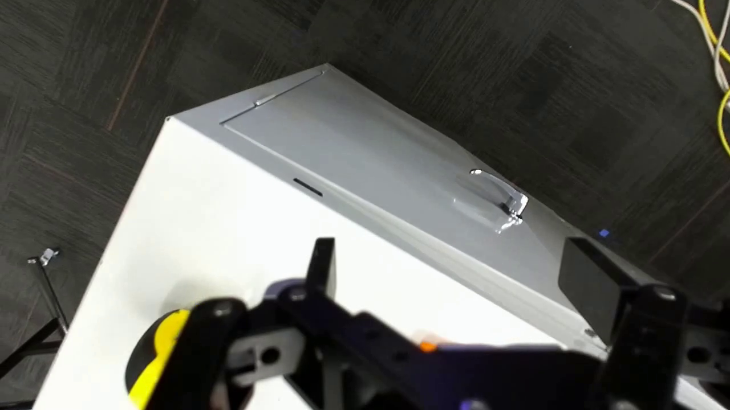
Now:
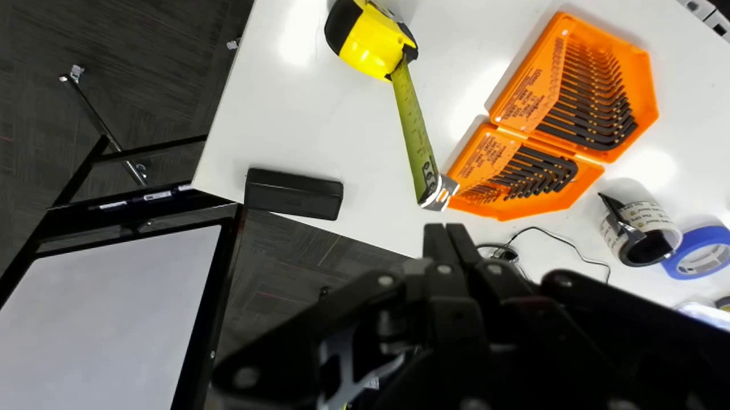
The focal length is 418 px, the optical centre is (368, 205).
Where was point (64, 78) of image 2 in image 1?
[33, 261]
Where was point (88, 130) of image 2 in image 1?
[44, 309]
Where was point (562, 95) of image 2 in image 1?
out of view
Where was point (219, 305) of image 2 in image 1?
out of view
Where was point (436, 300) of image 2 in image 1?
on the gripper
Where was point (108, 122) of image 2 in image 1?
[65, 304]
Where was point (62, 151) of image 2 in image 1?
[11, 327]
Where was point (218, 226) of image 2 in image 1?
out of view
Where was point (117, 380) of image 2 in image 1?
out of view
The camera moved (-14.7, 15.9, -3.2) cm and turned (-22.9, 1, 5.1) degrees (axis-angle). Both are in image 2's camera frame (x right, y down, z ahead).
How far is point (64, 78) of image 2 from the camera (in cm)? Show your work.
Same point in image 1: (33, 261)
Lens distortion: small
Corrected for the turn = (33, 261) rotated by (22.9, -1, -5.1) degrees = (15, 122)
Parallax in x = 15 - 64 = -49 px
Pixels from centre = 15 - 368 = -353 px
Depth = (focal length * move right - pixels from centre * move ahead) / parallax = (418 * (-14.7) - (-353) * (-3.2)) / (-49) = (-6144.6 - 1129.6) / (-49) = -7274.2 / (-49) = 148.5 cm
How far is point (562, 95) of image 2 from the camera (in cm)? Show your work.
Same point in image 1: out of view, so can't triangulate
Depth ~ 47.2 cm
